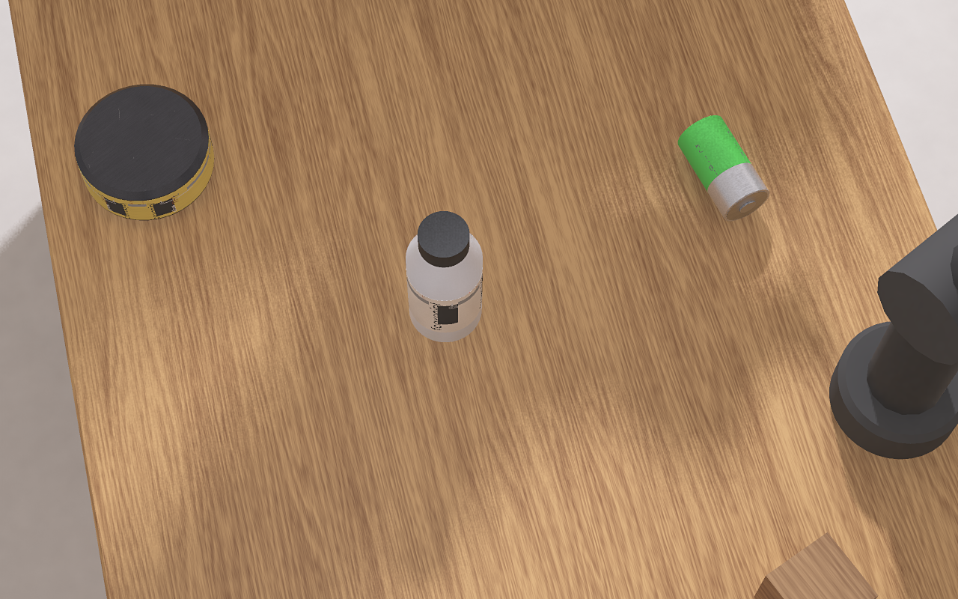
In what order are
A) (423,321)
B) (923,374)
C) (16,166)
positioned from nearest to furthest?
(923,374)
(423,321)
(16,166)

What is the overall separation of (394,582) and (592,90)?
1.174 ft

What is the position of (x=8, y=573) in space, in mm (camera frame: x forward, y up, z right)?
(1689, -264, -453)

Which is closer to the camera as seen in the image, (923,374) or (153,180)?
(923,374)

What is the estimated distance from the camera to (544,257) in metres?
1.114

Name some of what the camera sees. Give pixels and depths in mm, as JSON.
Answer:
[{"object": "can", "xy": [144, 152], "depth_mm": 1104}, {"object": "bottle", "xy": [444, 278], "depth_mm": 1016}]

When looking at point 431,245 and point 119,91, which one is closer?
point 431,245

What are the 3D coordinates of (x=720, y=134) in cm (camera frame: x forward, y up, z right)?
(111.5, 10.5, 15.4)

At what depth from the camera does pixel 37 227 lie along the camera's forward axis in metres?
1.847

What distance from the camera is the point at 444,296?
1.027 m

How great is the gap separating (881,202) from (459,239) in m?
0.301

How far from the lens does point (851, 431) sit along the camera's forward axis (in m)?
1.051

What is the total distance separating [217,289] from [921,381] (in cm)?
43.3

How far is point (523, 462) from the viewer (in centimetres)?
105.5

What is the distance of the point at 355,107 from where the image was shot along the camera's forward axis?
45.63 inches

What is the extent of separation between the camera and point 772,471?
3.458ft

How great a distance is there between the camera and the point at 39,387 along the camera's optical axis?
69.70 inches

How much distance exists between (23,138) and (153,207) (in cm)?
84.7
